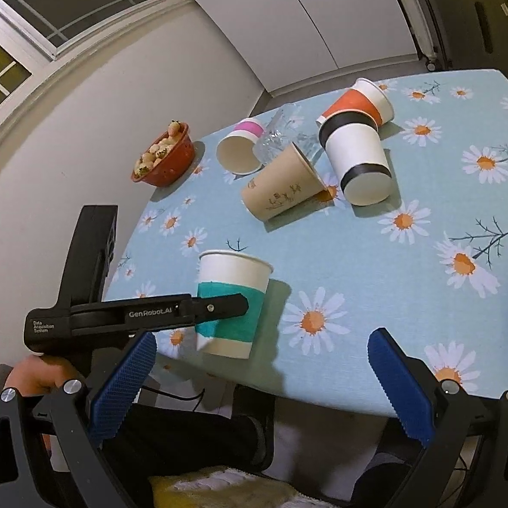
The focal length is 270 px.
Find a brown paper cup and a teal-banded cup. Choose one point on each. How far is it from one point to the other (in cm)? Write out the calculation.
Brown paper cup: pixel (288, 180), depth ≈ 27.6 cm
Teal-banded cup: pixel (226, 271), depth ≈ 23.3 cm
Offset across the image ≈ 11.4 cm
Depth offset = 27.6 − 23.3 = 4.3 cm
Distance = √(offset across the image² + depth offset²) = √(11.4² + 4.3²) = 12.2 cm
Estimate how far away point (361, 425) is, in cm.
48.1
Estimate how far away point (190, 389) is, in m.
0.790
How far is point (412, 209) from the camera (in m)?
0.232
